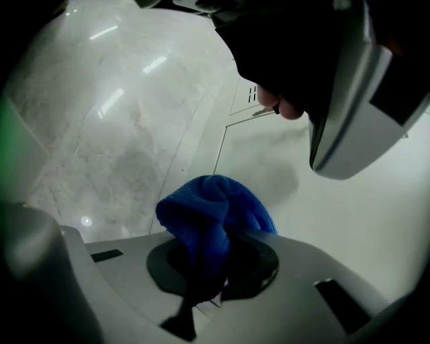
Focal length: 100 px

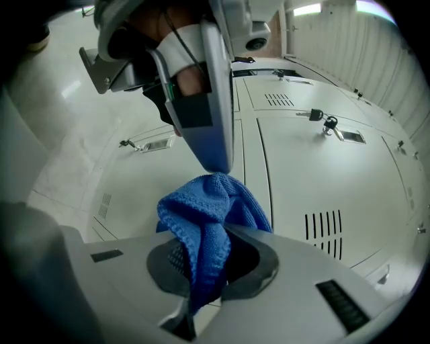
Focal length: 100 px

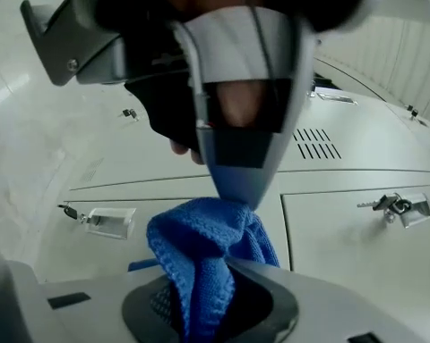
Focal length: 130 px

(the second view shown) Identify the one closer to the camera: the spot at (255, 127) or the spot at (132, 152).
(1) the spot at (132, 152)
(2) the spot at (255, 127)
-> 2
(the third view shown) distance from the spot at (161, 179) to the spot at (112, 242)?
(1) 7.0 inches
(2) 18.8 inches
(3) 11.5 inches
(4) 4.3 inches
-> 4
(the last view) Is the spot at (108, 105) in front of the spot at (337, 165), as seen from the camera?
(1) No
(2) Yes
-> 1
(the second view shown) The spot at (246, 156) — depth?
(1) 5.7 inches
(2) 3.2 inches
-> 1
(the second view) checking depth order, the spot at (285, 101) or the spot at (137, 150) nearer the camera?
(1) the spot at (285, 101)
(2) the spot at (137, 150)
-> 1
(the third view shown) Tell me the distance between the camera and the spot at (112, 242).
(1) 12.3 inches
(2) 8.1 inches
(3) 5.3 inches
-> 3
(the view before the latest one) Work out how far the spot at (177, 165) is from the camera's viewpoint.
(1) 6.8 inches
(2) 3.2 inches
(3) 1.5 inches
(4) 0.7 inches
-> 1
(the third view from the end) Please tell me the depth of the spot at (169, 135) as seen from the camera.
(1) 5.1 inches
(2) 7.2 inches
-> 2
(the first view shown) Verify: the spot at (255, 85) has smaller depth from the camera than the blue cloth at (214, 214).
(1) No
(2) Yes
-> 1
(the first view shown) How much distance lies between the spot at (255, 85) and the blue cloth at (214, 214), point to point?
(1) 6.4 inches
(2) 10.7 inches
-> 2
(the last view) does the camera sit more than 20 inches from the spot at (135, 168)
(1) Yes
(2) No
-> 2
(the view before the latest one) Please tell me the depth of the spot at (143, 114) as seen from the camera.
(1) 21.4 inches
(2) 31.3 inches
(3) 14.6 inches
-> 3
